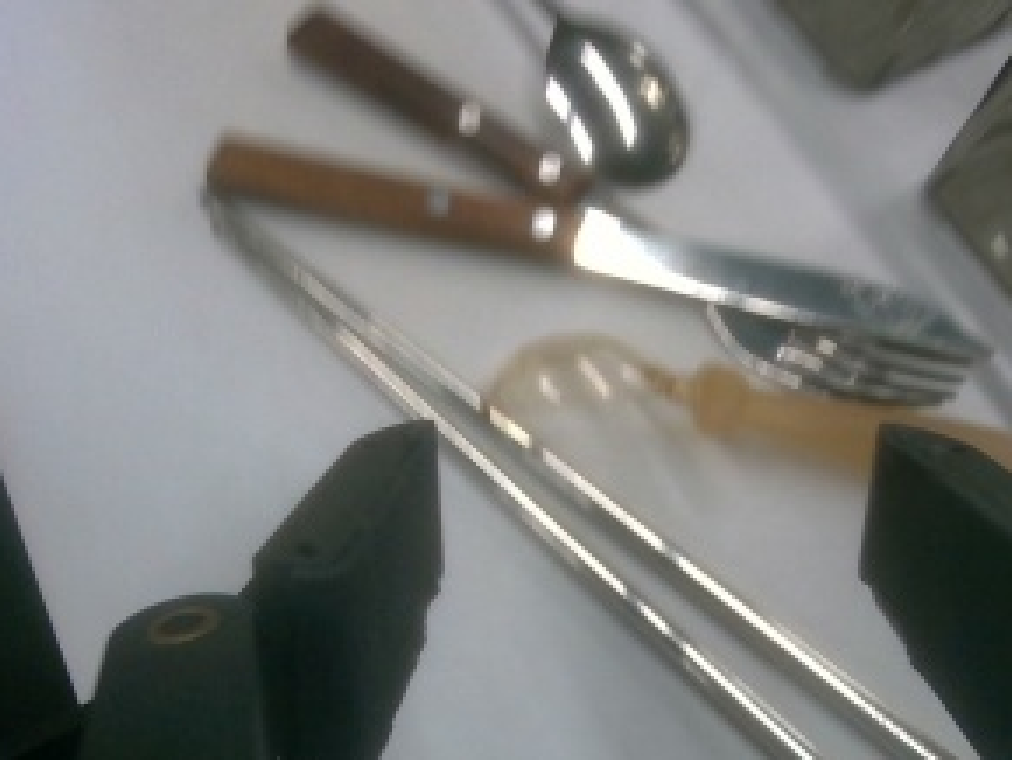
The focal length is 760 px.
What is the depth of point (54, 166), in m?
0.203
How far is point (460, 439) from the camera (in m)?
0.182
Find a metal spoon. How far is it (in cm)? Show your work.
Location: (618, 103)
Edge pixels: (558, 114), (654, 56)
Apparent size = √((654 − 558)² + (114 − 56)²) = 112 px
Actual size ≈ 3.1 cm
Depth = focal length × actual size / apparent size = 760 × 3.1 / 112 = 21.0 cm
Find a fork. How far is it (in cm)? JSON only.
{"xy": [849, 351], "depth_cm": 19.1}
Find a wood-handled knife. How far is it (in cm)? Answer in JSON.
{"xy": [579, 239], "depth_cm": 19.3}
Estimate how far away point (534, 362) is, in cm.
18.9
